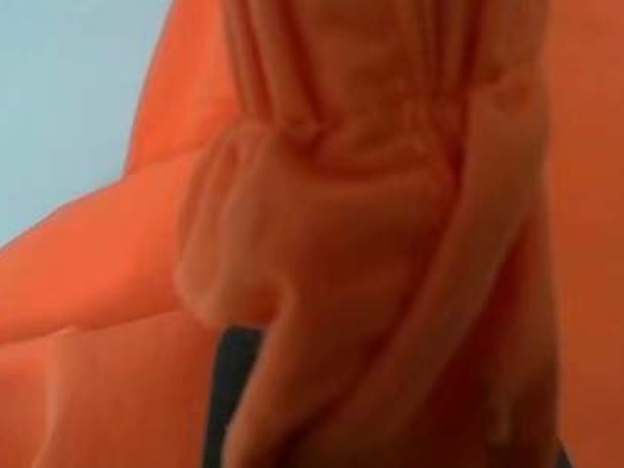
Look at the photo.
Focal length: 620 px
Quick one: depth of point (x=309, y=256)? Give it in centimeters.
6.6
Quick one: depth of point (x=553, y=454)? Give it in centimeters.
7.0
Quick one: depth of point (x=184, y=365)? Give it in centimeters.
9.9
